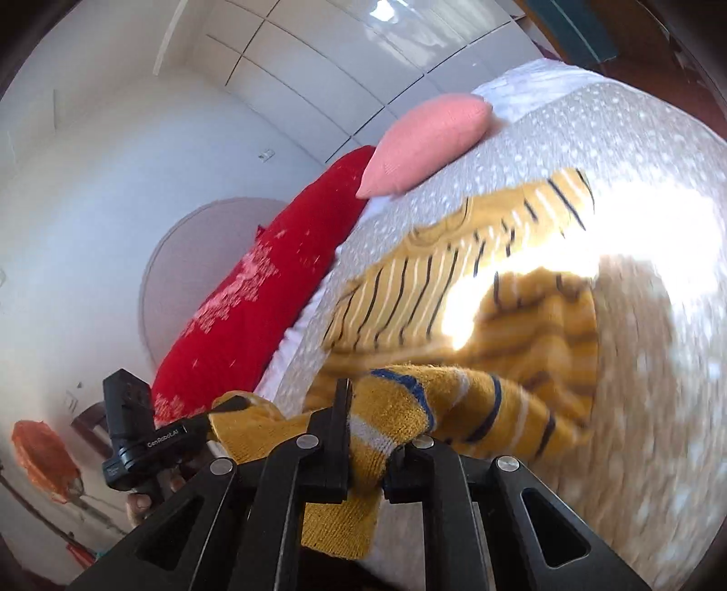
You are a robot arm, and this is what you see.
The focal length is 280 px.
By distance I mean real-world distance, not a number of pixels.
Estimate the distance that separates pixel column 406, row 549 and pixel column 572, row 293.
Roughly 0.24 m.

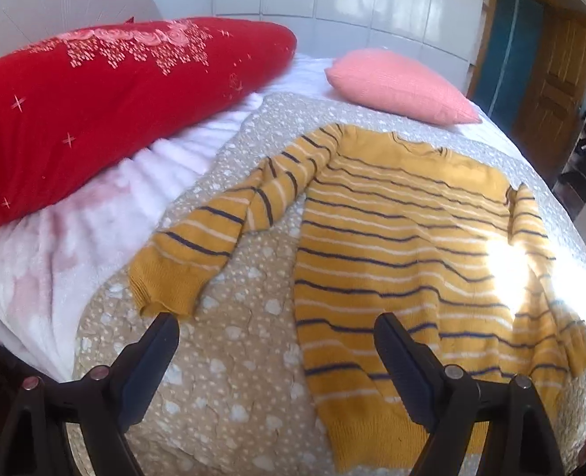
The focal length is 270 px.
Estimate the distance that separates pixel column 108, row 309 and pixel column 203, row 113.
Roughly 0.38 m.

